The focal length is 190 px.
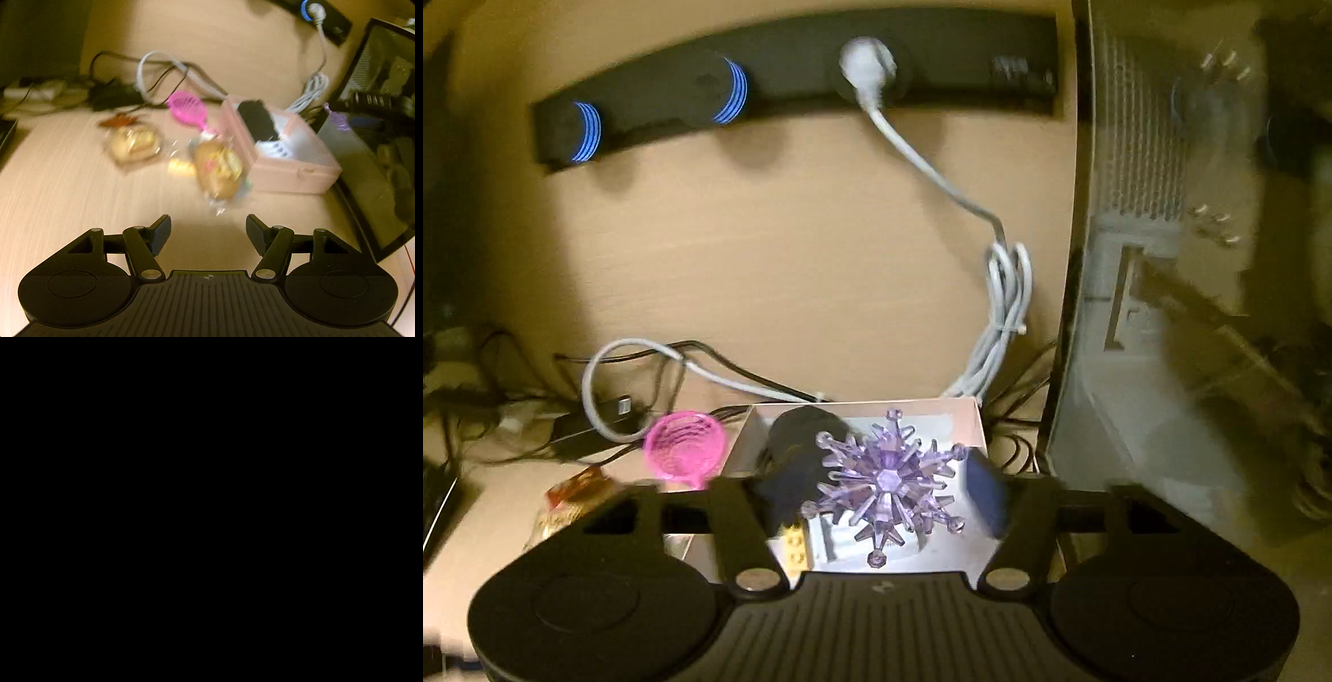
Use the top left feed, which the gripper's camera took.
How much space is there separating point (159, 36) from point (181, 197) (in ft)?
1.05

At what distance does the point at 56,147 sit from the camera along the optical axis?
0.23 m

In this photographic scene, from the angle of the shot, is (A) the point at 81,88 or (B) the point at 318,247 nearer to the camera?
(B) the point at 318,247

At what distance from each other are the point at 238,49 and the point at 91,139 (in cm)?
34.1

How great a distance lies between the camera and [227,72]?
0.40 m

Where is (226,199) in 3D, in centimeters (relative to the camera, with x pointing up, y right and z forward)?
(-3.6, 2.3, 26.5)

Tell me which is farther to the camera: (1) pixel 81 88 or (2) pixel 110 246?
(1) pixel 81 88

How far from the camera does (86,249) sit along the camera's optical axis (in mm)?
73

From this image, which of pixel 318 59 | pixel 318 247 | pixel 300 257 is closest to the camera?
pixel 318 247

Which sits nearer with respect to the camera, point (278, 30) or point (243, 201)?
point (243, 201)

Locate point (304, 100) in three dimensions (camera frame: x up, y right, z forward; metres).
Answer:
(0.183, 0.238, 0.423)

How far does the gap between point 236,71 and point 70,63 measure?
0.34 m

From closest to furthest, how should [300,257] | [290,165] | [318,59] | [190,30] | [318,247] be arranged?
[318,247]
[300,257]
[290,165]
[190,30]
[318,59]

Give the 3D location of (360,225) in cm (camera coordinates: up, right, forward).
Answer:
(-10.3, 29.6, 29.0)

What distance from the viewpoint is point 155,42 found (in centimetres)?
32.3

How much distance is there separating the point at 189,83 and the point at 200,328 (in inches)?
17.22

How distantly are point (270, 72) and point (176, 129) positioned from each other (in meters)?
0.27

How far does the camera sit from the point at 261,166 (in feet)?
0.85

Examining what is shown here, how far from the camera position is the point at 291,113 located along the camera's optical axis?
425 millimetres

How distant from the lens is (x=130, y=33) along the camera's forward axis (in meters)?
0.29

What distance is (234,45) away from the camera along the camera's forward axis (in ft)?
1.16

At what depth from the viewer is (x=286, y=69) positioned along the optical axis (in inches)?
15.79

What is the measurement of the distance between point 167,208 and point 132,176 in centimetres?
6.6
